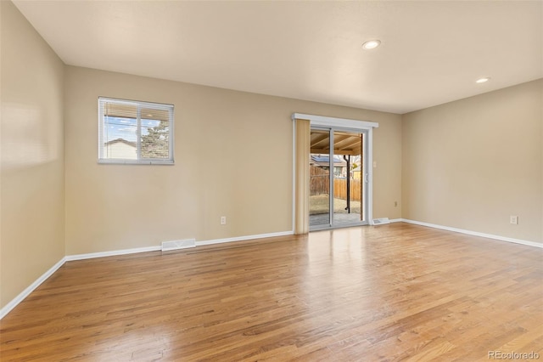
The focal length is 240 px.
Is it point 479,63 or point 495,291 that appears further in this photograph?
point 479,63

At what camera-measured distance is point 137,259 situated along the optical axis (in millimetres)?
3115

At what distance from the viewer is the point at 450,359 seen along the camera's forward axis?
1429 millimetres

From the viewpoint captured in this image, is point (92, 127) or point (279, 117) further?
point (279, 117)

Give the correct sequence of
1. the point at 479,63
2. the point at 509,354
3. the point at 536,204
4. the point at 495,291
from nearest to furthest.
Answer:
the point at 509,354 → the point at 495,291 → the point at 479,63 → the point at 536,204

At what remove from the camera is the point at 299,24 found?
2.21 metres

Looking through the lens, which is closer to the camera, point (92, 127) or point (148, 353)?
point (148, 353)

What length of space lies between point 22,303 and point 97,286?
1.73ft

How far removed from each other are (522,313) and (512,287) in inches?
21.6

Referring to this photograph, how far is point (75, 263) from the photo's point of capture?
297 centimetres

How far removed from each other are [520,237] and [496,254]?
1.00 m

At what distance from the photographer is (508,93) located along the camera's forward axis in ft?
12.6

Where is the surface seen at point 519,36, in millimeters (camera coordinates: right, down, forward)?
(2507, -1461, 2396)

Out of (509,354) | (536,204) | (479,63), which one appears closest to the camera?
(509,354)

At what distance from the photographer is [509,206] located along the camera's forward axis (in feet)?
12.7

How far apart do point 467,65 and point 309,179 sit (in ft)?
9.01

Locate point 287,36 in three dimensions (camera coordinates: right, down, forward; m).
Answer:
(0.16, -1.46, 2.40)

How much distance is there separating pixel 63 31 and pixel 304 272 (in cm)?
351

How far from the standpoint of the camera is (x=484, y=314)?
188 cm

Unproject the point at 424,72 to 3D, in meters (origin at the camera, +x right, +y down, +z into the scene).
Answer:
(2.11, -1.49, 3.27)

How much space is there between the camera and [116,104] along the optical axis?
3.27 metres

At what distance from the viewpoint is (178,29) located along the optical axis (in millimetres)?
2297

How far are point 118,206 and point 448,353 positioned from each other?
12.3 feet
